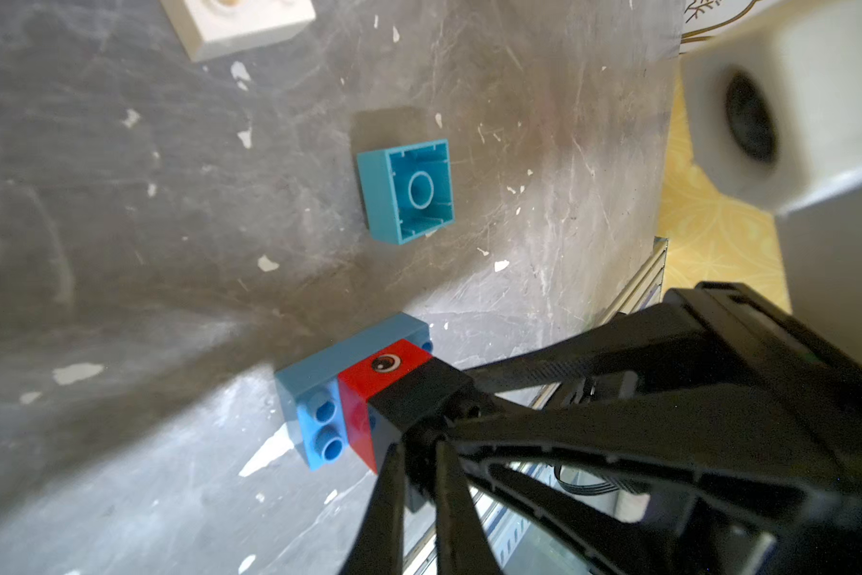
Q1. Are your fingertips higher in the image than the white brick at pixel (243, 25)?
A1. no

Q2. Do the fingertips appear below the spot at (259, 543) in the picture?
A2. no

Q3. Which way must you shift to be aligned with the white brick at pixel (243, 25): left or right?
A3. left

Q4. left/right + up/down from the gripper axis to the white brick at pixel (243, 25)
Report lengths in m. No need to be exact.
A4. left 0.04 m; up 0.10 m

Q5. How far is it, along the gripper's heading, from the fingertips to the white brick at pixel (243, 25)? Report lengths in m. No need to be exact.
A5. 0.03 m

